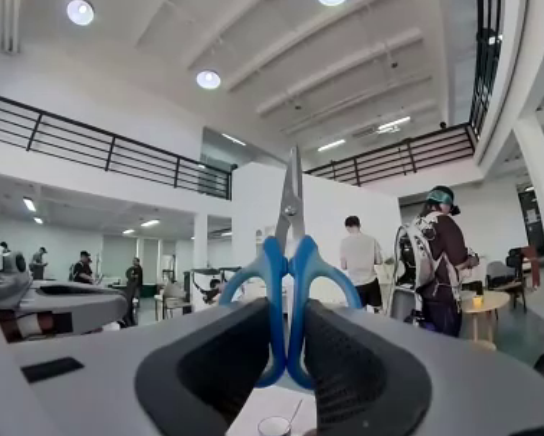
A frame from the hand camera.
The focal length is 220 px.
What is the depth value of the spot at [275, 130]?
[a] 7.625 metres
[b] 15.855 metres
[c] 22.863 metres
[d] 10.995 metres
a
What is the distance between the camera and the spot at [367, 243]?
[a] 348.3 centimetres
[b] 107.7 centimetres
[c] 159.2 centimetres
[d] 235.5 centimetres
d
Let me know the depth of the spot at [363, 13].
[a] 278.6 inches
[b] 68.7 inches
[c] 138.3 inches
c
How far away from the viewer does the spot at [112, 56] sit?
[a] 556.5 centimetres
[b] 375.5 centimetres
b
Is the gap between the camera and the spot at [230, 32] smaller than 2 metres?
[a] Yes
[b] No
b
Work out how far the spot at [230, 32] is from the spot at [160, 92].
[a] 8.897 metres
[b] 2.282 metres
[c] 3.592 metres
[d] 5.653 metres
b
